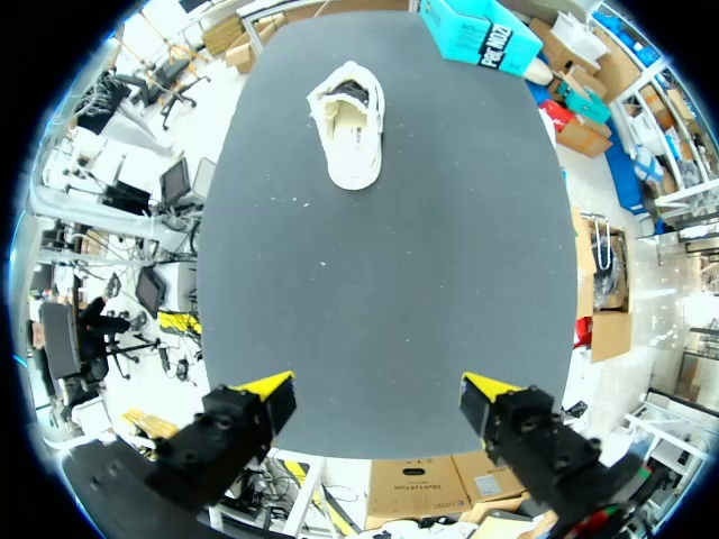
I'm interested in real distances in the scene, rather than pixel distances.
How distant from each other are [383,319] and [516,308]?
0.210 metres

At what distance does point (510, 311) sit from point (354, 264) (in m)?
0.250

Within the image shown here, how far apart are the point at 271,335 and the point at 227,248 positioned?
0.163 metres

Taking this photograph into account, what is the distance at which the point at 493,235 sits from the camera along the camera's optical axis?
0.325m

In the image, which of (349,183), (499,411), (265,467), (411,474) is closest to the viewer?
(499,411)

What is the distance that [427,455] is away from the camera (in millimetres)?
323

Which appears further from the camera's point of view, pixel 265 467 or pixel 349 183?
pixel 265 467

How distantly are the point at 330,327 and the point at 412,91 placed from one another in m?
0.454

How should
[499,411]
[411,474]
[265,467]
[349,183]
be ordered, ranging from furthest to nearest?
[265,467], [411,474], [349,183], [499,411]

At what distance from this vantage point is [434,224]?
1.071 feet

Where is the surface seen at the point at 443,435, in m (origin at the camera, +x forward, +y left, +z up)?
(0.323, -0.113, -0.245)

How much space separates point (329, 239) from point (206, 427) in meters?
0.303

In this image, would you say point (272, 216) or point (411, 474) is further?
point (411, 474)

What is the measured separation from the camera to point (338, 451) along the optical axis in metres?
0.326

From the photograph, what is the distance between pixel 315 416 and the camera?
1.074ft

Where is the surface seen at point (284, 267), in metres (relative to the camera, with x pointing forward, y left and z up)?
(0.331, 0.133, 0.028)

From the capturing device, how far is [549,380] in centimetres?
31.9

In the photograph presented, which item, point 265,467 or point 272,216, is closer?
point 272,216

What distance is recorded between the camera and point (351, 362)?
32.8cm

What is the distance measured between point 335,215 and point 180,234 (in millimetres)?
1130

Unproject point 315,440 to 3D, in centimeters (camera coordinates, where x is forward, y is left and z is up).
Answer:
(32.7, 10.0, -25.9)

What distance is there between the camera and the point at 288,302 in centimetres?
33.0

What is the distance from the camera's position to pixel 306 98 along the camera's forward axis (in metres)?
0.338
